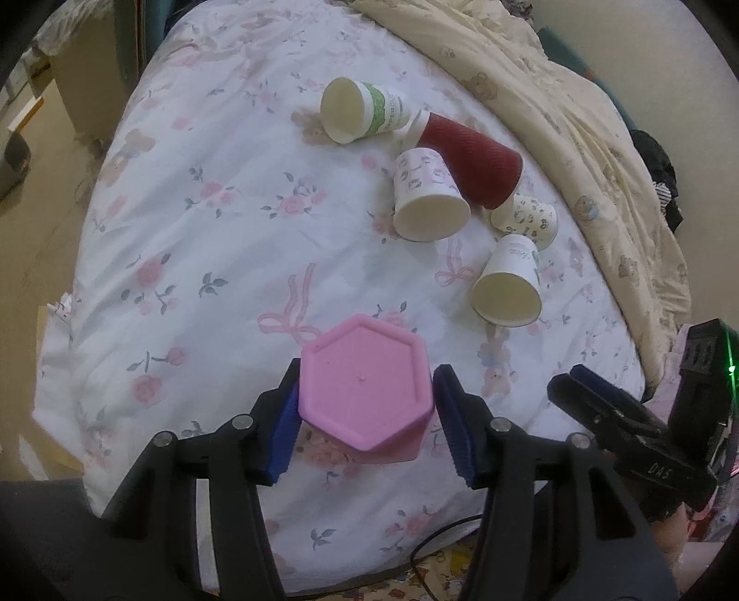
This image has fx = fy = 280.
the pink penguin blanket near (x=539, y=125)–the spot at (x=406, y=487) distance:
not in view
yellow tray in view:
no
viewer distance to the spot at (x=214, y=355):
17 centimetres
the spot at (x=302, y=325) distance from viewpoint:
20 centimetres
depth reading for the floral sheet near (x=221, y=258):
19 centimetres
